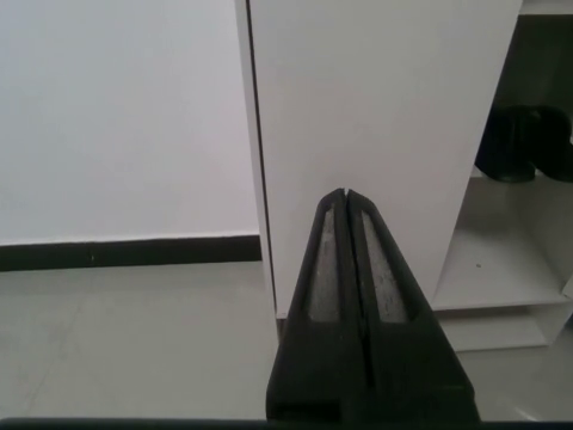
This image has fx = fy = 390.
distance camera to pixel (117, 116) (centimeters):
63.3
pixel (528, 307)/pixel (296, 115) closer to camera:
pixel (296, 115)
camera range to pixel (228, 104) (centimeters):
62.1
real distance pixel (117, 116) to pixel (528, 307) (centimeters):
76.4
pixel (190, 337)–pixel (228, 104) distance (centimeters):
40.1
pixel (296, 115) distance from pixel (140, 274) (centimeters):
57.5
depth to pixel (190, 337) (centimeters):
69.5
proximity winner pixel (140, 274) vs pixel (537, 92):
pixel (537, 92)
